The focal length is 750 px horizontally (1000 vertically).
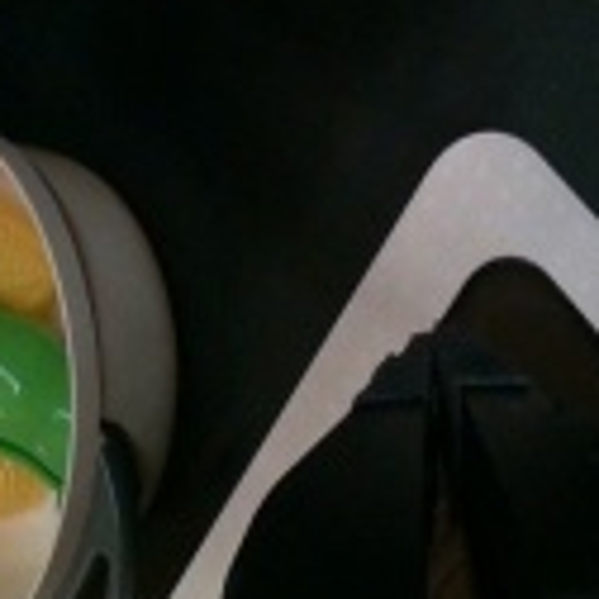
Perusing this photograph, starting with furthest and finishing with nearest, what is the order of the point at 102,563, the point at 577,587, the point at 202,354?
the point at 202,354 > the point at 102,563 > the point at 577,587

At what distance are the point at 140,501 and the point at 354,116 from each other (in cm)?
10.8

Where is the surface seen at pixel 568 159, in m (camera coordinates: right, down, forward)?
(0.072, -0.028, 0.193)

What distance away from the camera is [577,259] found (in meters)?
0.162

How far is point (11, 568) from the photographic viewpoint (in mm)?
255

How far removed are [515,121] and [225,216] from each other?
9.6 cm

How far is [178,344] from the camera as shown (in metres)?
0.254

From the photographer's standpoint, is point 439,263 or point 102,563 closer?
point 439,263

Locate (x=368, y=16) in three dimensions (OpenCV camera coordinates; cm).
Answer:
(2.1, -6.4, 22.2)

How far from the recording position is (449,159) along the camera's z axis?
176 millimetres

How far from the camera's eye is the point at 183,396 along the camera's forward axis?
253mm

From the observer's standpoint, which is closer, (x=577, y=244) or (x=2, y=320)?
(x=577, y=244)

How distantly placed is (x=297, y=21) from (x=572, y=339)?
0.118 meters

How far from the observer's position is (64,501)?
199 millimetres

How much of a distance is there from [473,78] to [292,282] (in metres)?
0.072

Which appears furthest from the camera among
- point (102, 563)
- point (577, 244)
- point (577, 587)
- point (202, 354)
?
point (202, 354)

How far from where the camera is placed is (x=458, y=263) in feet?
0.574

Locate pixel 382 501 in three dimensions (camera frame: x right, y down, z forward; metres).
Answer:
(0.010, 0.018, 0.087)

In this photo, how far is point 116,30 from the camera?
268 millimetres

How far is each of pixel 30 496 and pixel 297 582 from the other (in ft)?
0.691

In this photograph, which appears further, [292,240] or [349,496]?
[292,240]

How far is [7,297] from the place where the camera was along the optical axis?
9.77 inches

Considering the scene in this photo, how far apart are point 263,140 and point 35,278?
0.081 meters
